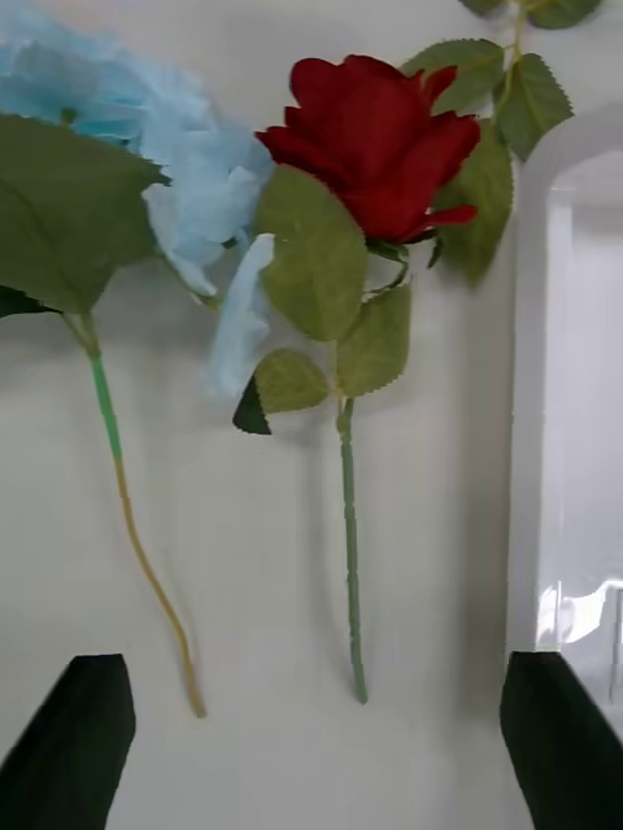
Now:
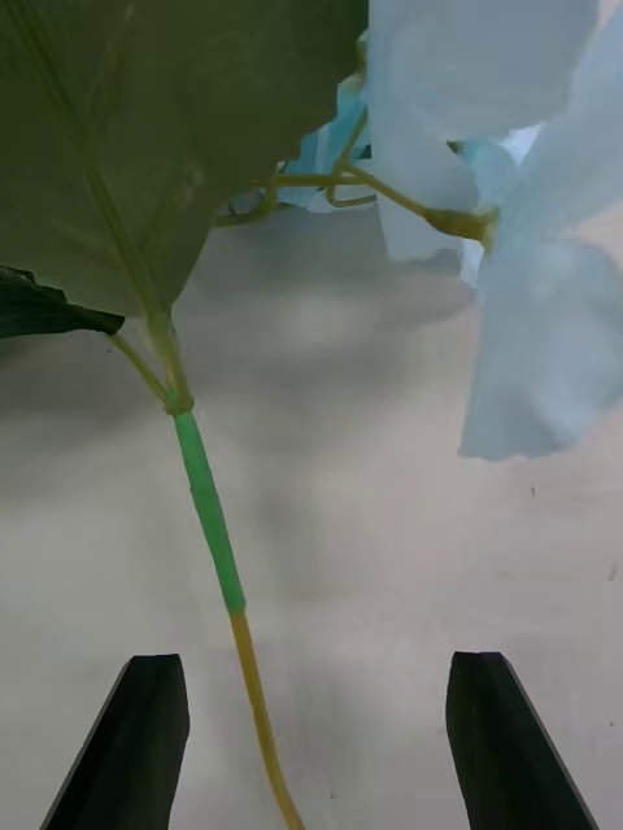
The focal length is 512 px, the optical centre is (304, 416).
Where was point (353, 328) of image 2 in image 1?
[197, 314]
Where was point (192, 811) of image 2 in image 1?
[93, 551]
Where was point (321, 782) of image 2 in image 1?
[160, 544]
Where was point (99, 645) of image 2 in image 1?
[47, 466]
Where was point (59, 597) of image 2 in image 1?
[26, 440]
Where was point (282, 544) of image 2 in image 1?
[148, 424]
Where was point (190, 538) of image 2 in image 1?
[99, 416]
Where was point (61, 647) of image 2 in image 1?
[27, 466]
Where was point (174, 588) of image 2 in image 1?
[89, 441]
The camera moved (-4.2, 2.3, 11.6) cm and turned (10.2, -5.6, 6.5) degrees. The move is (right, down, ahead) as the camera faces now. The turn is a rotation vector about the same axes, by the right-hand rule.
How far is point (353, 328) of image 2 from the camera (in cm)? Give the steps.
Same point in image 1: (197, 314)
Lens distortion: small
With the camera's turn undone = (197, 314) rotated by (-10.2, 5.6, -6.5) degrees = (244, 417)
Parallax in x = 244 - 353 = -109 px
Pixels from centre = 244 - 304 = -60 px
Depth = (focal length * move right - pixels from centre * move ahead) / parallax = (512 * (-4.2) - (-60) * 11.6) / (-109) = (-2150.4 - (-696)) / (-109) = -1454.4 / (-109) = 13.3 cm
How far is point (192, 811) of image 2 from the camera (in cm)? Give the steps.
Same point in image 1: (93, 551)
Lens distortion: too large to triangulate
Depth: about 12.5 cm
